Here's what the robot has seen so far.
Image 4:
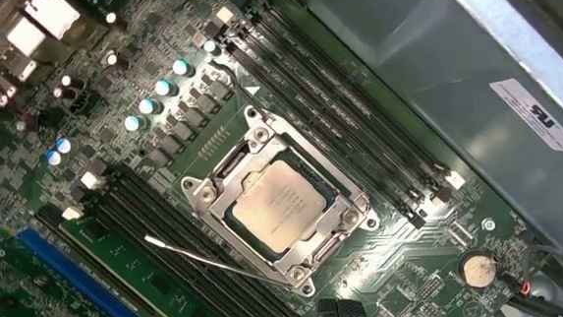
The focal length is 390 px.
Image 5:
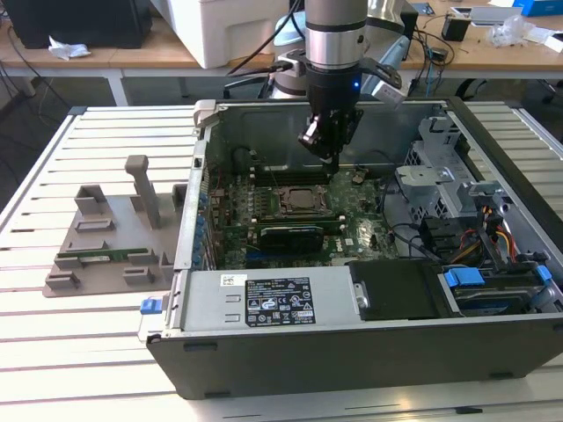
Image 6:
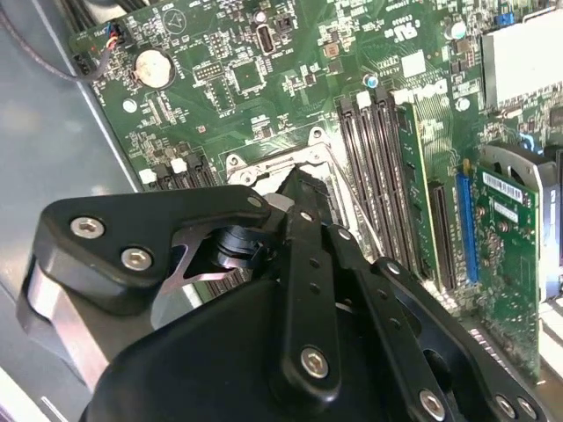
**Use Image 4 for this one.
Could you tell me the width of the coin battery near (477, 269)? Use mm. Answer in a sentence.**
My estimate is 23 millimetres.

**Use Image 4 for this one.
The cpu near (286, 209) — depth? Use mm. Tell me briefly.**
Maybe 224 millimetres.

